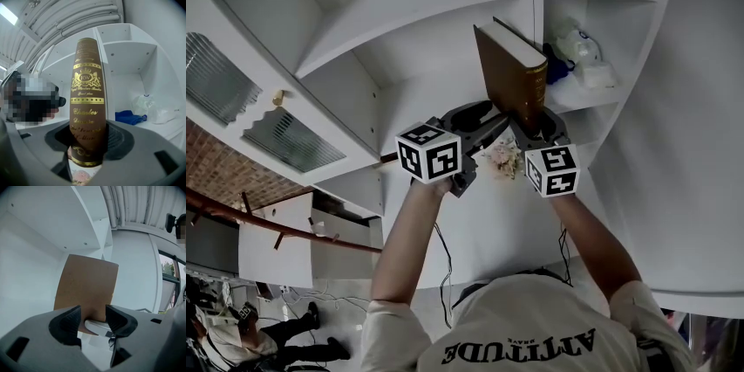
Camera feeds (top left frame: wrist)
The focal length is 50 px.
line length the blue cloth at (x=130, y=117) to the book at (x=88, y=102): 18.8 centimetres
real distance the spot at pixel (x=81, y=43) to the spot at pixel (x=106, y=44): 12.5 centimetres
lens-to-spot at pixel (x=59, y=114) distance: 40.2 centimetres
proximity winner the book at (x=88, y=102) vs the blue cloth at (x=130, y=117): the book
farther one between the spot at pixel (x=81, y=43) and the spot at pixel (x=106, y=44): the spot at pixel (x=106, y=44)
